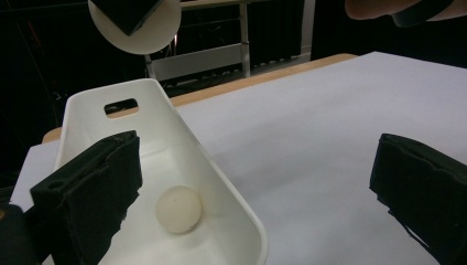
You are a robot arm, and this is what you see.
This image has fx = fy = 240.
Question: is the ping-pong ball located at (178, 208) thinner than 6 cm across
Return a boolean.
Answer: true

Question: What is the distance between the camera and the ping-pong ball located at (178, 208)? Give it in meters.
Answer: 0.207 m

